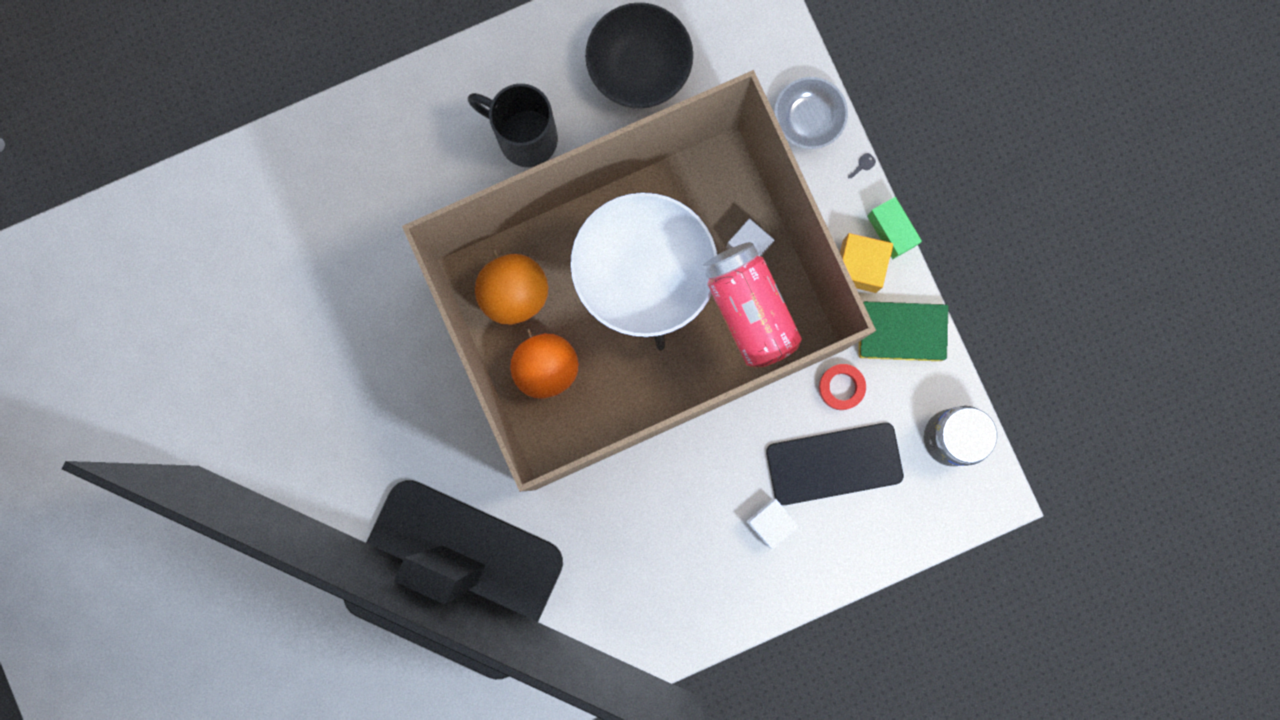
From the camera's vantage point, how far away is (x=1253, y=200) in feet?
8.407

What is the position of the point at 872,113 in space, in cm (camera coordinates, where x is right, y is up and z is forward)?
(41.1, 43.6, 257.6)

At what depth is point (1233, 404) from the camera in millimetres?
2533

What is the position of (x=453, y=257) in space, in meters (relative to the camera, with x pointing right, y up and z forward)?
(-0.220, 0.121, 1.721)

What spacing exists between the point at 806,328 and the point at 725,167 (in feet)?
0.702

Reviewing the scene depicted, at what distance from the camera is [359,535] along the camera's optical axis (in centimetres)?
169.8

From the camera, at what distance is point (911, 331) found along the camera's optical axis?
1692 millimetres

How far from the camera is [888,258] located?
1671 millimetres

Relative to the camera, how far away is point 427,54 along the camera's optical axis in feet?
5.725

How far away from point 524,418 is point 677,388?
182 mm

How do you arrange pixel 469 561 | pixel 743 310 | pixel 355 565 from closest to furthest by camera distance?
pixel 355 565 < pixel 743 310 < pixel 469 561

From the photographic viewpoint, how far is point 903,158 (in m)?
2.569

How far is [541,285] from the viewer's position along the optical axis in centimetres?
165.4

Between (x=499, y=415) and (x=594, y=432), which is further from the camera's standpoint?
(x=594, y=432)

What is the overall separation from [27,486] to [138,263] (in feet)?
0.951

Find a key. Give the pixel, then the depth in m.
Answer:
(863, 164), 1.730 m

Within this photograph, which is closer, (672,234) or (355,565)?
(355,565)

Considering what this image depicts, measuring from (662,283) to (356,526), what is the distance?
1.514 ft
